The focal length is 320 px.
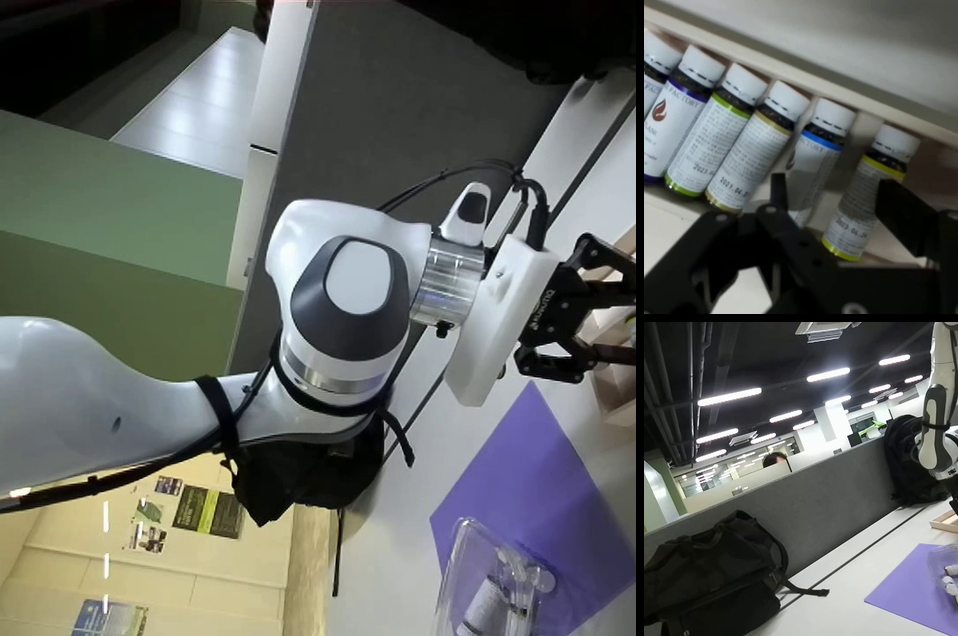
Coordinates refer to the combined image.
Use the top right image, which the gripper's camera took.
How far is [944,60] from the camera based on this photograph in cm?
17.8

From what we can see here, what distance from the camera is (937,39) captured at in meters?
0.175

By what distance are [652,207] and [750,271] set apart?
0.074 meters

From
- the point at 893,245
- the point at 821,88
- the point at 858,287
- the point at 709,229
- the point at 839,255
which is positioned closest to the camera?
the point at 858,287

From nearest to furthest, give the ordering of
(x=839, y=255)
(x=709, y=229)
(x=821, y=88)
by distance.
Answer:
(x=709, y=229) → (x=821, y=88) → (x=839, y=255)

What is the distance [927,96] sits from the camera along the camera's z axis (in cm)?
18.2

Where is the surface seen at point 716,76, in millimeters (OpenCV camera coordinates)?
(-44, -42, 163)

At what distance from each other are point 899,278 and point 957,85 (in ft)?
0.417

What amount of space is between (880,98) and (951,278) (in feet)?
0.380

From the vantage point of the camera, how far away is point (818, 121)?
0.166 meters

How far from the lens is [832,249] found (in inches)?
7.07

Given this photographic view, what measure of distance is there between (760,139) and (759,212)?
5.4 centimetres

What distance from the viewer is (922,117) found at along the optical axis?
18.4 cm

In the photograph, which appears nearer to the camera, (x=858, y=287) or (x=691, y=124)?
(x=858, y=287)

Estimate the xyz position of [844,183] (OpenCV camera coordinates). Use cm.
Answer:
(2.5, 1.6, 19.1)

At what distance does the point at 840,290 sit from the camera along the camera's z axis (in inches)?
3.01

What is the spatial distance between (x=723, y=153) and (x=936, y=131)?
109mm

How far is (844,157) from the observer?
188mm

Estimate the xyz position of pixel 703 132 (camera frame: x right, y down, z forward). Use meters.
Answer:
(-0.051, -0.013, 0.164)

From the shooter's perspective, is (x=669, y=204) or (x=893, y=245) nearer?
(x=669, y=204)

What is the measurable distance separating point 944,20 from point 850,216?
0.114 metres

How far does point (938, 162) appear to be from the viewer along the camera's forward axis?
0.189 meters

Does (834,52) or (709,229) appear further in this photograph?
(834,52)
